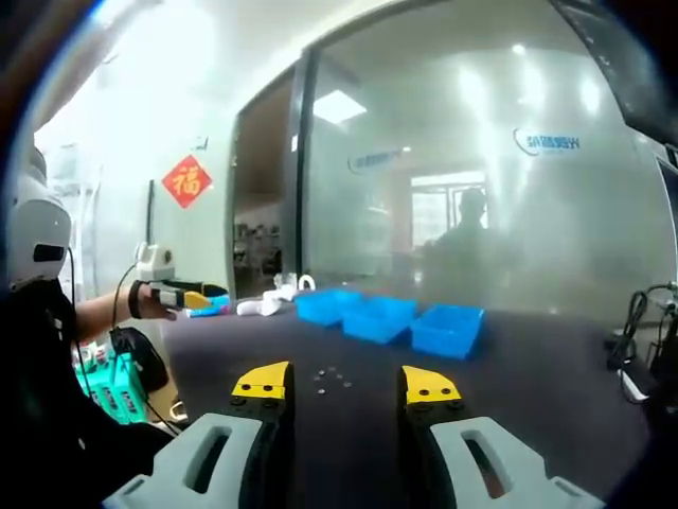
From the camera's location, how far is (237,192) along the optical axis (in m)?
1.62

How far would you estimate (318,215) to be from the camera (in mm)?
1000

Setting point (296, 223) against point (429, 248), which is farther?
point (296, 223)

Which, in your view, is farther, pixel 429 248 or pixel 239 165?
pixel 239 165

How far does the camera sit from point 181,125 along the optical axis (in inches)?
46.99

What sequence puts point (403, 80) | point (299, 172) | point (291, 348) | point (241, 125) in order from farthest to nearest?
point (241, 125) → point (299, 172) → point (403, 80) → point (291, 348)

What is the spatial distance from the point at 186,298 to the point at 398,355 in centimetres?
37.2

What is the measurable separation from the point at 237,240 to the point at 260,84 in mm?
1337

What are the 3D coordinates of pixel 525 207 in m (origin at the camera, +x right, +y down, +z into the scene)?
(0.508, -0.159, 0.496)

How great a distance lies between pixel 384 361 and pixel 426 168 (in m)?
0.61

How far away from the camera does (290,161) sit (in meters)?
1.02

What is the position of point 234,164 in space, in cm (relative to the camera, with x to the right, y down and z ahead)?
(-99.5, -82.6, 160.3)

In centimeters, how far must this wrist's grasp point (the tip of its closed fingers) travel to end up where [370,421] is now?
15.1

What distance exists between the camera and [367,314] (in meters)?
0.56

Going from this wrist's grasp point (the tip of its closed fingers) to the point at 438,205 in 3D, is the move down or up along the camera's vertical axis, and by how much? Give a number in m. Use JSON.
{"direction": "up", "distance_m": 0.237}

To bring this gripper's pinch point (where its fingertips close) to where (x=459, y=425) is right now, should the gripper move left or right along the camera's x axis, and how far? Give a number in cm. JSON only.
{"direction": "right", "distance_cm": 2.6}

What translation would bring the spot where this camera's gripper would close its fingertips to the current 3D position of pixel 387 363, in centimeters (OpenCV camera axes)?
(4.9, 11.6, 22.4)

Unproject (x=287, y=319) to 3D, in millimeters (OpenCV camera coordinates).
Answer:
(-172, 156, 577)

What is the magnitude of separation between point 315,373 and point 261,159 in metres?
1.52

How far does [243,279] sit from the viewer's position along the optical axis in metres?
1.68

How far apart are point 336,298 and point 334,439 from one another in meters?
0.52

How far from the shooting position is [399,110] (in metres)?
0.70

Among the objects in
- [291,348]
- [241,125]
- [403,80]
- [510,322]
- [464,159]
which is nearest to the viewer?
[291,348]

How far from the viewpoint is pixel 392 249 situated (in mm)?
787

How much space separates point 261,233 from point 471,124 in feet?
4.55

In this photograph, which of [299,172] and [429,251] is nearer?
[429,251]

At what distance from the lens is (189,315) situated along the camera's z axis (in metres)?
0.52
